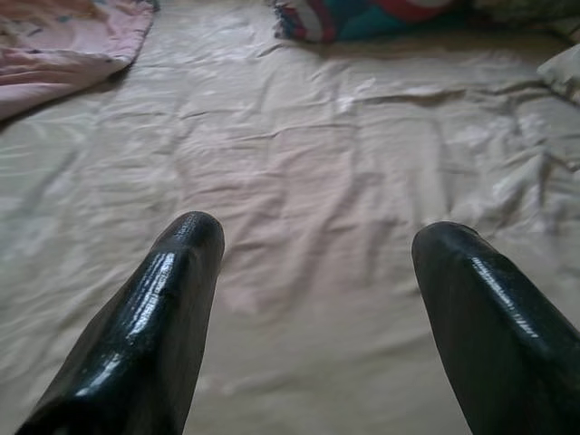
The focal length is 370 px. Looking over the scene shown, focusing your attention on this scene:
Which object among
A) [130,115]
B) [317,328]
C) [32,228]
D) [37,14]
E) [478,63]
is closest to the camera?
[317,328]

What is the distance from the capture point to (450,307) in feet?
0.268

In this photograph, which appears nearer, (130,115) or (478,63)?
(130,115)

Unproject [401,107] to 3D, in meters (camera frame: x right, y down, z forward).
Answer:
(0.199, -0.197, 0.649)

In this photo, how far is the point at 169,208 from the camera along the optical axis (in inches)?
18.11

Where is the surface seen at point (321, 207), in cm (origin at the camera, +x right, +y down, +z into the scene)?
(3.9, -1.2, 45.9)

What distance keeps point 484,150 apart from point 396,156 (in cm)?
14.0

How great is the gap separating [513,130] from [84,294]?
2.163 ft

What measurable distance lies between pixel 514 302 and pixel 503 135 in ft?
2.040

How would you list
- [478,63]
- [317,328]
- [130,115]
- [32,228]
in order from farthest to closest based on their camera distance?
[478,63] → [130,115] → [32,228] → [317,328]

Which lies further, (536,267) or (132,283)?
(536,267)

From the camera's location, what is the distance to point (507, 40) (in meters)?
0.852

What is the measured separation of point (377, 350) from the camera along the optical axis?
0.326 metres

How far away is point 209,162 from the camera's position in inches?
20.87

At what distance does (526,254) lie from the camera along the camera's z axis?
405 millimetres

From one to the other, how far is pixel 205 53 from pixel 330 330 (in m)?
0.708

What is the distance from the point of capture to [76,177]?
502 mm

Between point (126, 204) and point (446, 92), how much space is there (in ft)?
1.934

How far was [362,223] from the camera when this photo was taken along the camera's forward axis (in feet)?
1.436

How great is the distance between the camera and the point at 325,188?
1.597 feet

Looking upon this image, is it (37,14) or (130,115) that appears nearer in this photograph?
(130,115)

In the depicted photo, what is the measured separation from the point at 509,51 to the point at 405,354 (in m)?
0.801

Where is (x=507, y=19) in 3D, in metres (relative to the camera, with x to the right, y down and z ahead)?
(0.518, -0.472, 0.857)
